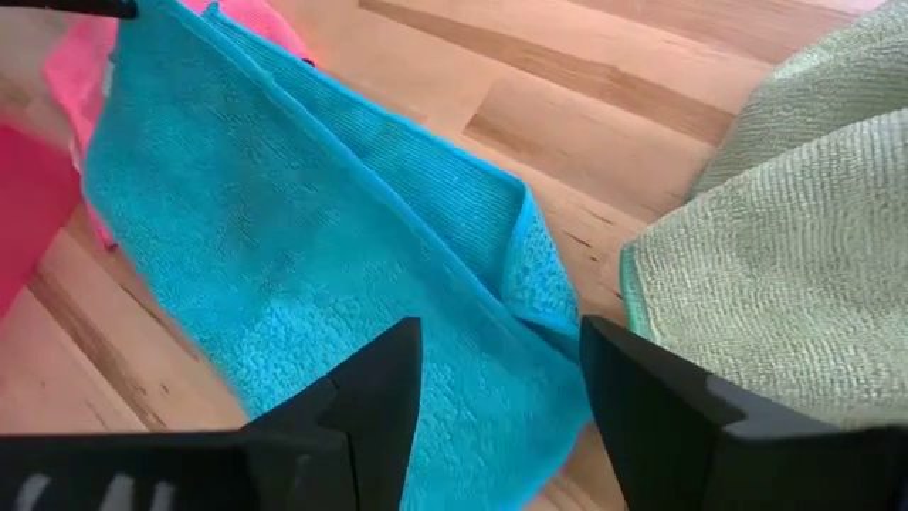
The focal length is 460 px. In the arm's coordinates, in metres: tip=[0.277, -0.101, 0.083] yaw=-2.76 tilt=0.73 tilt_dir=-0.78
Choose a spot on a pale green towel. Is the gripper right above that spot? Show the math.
Pale green towel: pixel (763, 276)
Where the gripper would land: (557, 362)
Error right in the image ≈ 0.069 m
Error up in the image ≈ 0.023 m
Image right, in the arm's axes = (cos(yaw), sin(yaw)) = (cos(-2.76), sin(-2.76)) = (-0.928, -0.372)
Image up, in the arm's axes = (-sin(yaw), cos(yaw)) = (0.372, -0.928)
Move = error right × image right + error up × image up = 0.069 × (-0.928, -0.372) + 0.023 × (0.372, -0.928) = (-0.055, -0.047) m
New position = tip + move = (0.277, -0.101) + (-0.055, -0.047) = (0.222, -0.148) m
Length of the move = √((-0.055)² + (-0.047)²) = 0.072 m
Lined up (within 0.02 m)? 0.072 ≥ 0.02, so no
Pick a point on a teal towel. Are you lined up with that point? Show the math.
Teal towel: pixel (309, 224)
Where the gripper would land: (557, 362)
Error right in the image ≈ -0.123 m
Error up in the image ≈ 0.072 m
Image right, in the arm's axes = (cos(yaw), sin(yaw)) = (cos(-2.76), sin(-2.76)) = (-0.928, -0.372)
Image up, in the arm's axes = (-sin(yaw), cos(yaw)) = (0.372, -0.928)
Move = error right × image right + error up × image up = -0.123 × (-0.928, -0.372) + 0.072 × (0.372, -0.928) = (0.141, -0.021) m
New position = tip + move = (0.277, -0.101) + (0.141, -0.021) = (0.418, -0.122) m
Length of the move = √(0.141² + (-0.021)²) = 0.143 m
Lined up (within 0.02 m)? 0.143 ≥ 0.02, so no
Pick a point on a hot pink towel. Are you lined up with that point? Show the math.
Hot pink towel: pixel (77, 58)
Where the gripper would land: (557, 362)
Error right in the image ≈ -0.311 m
Error up in the image ≈ 0.207 m
Image right, in the arm's axes = (cos(yaw), sin(yaw)) = (cos(-2.76), sin(-2.76)) = (-0.928, -0.372)
Image up, in the arm's axes = (-sin(yaw), cos(yaw)) = (0.372, -0.928)
Move = error right × image right + error up × image up = -0.311 × (-0.928, -0.372) + 0.207 × (0.372, -0.928) = (0.366, -0.076) m
New position = tip + move = (0.277, -0.101) + (0.366, -0.076) = (0.643, -0.177) m
Length of the move = √(0.366² + (-0.076)²) = 0.374 m
Lined up (within 0.02 m)? 0.374 ≥ 0.02, so no
